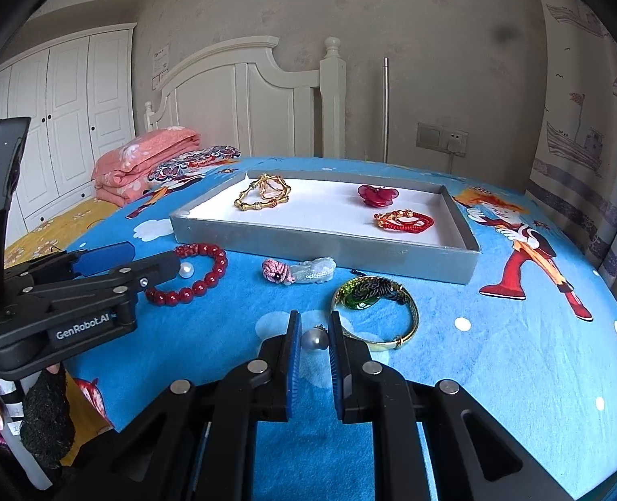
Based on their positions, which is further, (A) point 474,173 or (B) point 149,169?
(B) point 149,169

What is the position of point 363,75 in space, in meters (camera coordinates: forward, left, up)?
(0.692, -0.187, 0.610)

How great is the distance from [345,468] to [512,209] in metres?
0.45

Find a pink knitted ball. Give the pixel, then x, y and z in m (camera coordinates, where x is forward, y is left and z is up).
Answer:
(276,271), at (0.176, 0.023, -0.015)

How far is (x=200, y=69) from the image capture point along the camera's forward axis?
0.94 metres

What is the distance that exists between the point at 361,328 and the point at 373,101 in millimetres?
832

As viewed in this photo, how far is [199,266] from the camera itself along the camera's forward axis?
207 mm

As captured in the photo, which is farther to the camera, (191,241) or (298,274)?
(191,241)

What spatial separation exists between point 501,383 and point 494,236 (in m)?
0.20

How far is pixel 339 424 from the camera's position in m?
0.10

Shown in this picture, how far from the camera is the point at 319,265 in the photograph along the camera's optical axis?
7.18 inches

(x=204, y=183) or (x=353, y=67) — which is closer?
(x=204, y=183)

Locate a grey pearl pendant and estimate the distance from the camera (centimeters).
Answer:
(315, 340), 11.1 centimeters

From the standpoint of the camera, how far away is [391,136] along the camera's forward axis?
0.76 metres

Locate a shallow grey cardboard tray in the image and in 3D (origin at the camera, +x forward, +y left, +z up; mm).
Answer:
(312,243), at (192, -3, 6)

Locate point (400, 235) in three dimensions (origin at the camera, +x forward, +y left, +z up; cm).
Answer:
(23.5, -9.0, 1.5)

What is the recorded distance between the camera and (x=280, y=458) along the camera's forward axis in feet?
0.26

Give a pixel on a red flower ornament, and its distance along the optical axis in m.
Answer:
(377, 194), 0.281 m

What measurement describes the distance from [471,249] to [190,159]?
34.05 inches

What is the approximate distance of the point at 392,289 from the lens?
0.539ft

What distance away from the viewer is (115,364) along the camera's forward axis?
0.12m

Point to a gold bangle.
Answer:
(405, 327)

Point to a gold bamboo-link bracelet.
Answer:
(264, 194)
